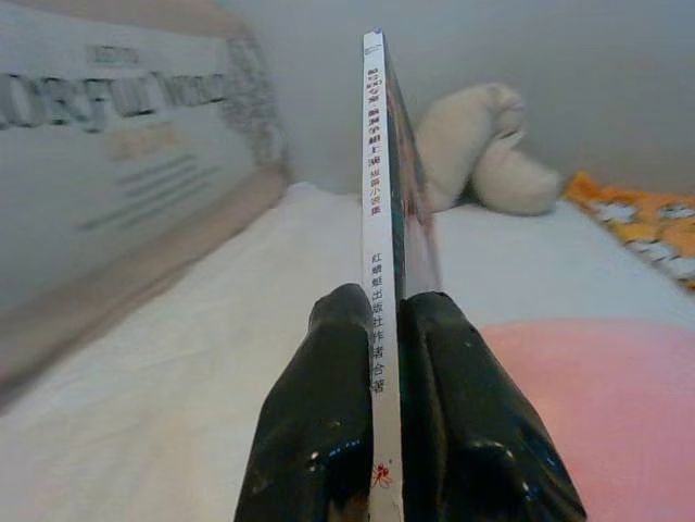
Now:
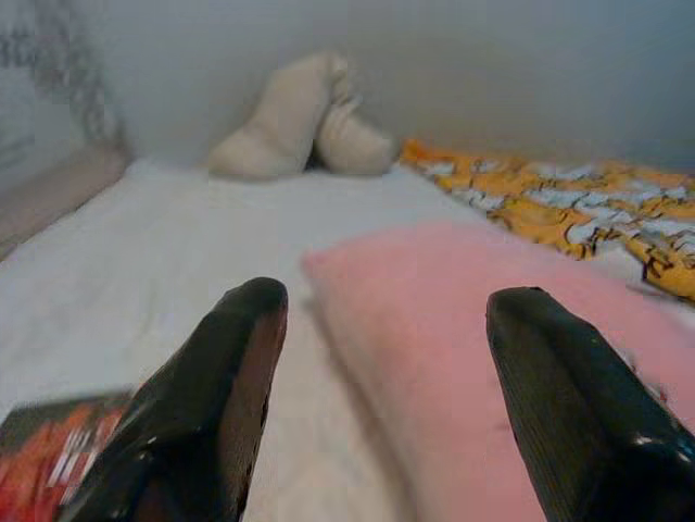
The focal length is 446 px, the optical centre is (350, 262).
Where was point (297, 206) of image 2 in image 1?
[446, 247]
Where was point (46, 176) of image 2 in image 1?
[219, 200]
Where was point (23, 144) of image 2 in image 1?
[205, 171]
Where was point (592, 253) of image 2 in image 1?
out of view
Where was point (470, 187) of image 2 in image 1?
[657, 241]
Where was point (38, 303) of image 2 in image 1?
[197, 330]
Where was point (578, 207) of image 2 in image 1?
out of view
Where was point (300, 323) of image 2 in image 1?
hidden
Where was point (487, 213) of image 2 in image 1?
[680, 282]
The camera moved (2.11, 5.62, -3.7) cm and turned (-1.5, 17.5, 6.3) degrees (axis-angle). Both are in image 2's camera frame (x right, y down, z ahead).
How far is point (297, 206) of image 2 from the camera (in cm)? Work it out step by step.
Same point in image 1: (446, 247)
Lens distortion: small
Without the rotation = (446, 247) rotated by (1.5, -17.5, -6.3) degrees = (306, 233)
Disparity in y = 233 - 206 = 27 px
Pixels from centre = 233 - 262 = -29 px
Depth = (focal length * move down - pixels from centre * move ahead) / disparity = (446 * 5.62 - (-29) * (-3.7)) / 27 = (2506.52 - 107.3) / 27 = 2399.22 / 27 = 88.9 cm
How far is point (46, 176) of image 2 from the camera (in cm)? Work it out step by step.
Same point in image 1: (219, 200)
Lens distortion: small
Without the rotation = (219, 200) rotated by (1.5, -17.5, -6.3) degrees = (42, 203)
Disparity in y = 203 - 176 = 27 px
Pixels from centre = 203 - 262 = -59 px
Depth = (focal length * move down - pixels from centre * move ahead) / disparity = (446 * 5.62 - (-59) * (-3.7)) / 27 = (2506.52 - 218.3) / 27 = 2288.22 / 27 = 84.7 cm
